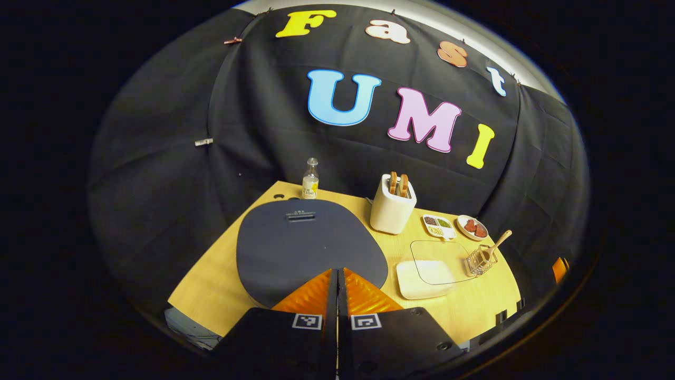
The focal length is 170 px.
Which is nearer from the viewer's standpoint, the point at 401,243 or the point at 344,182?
the point at 401,243

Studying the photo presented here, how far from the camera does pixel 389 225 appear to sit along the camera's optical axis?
549 mm

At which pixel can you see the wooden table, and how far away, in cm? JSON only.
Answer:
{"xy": [211, 285], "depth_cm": 25.1}

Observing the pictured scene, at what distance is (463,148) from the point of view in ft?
2.323

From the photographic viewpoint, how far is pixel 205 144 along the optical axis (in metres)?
0.638

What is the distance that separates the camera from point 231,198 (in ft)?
2.776

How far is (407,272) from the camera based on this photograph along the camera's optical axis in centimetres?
40.1

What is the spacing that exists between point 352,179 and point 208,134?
0.824 metres

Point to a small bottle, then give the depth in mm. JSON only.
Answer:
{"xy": [310, 179], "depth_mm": 642}

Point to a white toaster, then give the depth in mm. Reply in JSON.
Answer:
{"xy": [392, 208], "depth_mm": 517}

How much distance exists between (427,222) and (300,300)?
2.313 ft

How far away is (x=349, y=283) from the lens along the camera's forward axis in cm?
11.3

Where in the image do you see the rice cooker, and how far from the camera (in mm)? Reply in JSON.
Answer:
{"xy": [309, 245], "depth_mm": 213}

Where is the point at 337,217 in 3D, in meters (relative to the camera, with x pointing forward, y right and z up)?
(0.274, 0.001, -0.044)

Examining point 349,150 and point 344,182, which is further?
point 344,182

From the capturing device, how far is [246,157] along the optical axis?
775 millimetres

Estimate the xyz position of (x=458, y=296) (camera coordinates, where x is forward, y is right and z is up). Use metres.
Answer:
(0.309, 0.366, -0.352)

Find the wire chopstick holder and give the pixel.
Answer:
(476,260)

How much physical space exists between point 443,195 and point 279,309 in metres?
1.020

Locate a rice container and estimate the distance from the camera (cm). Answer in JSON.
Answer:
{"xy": [430, 263], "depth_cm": 43.5}

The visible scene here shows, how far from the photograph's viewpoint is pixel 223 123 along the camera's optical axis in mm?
656

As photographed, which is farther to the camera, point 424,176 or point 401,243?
point 424,176

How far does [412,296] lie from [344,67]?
100.1 centimetres
